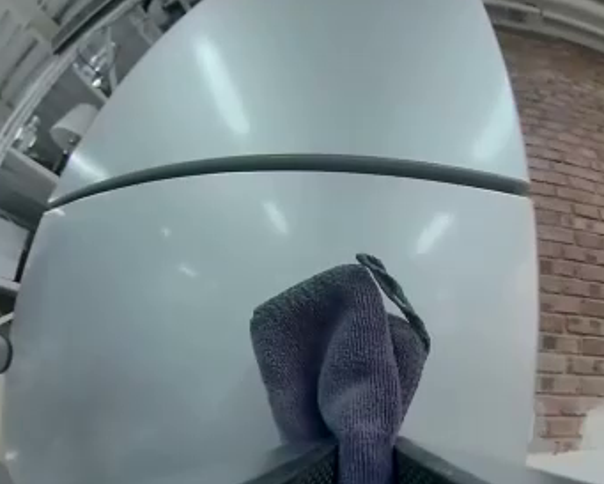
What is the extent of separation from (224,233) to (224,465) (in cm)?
13.5

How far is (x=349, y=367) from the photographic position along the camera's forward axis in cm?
9.0

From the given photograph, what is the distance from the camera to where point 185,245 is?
0.17m

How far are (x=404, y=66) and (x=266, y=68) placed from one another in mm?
125

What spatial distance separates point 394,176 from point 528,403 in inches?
5.67

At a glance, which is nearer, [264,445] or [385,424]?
[385,424]

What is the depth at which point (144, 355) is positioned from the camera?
0.15 meters

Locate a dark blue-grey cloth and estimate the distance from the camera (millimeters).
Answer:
(339, 366), 92 millimeters

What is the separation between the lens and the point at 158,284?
0.553 feet

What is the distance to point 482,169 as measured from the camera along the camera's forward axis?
0.14 metres

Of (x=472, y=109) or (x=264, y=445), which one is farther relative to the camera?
(x=472, y=109)

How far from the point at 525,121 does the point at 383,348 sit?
48.42 inches

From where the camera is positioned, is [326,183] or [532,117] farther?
[532,117]

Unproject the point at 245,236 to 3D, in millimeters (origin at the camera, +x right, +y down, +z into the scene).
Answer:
(-33, -3, 163)

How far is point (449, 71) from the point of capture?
0.622 ft

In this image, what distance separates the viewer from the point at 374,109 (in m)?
0.18

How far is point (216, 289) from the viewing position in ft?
0.50

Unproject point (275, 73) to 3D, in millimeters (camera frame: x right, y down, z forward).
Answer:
(-29, -152, 239)
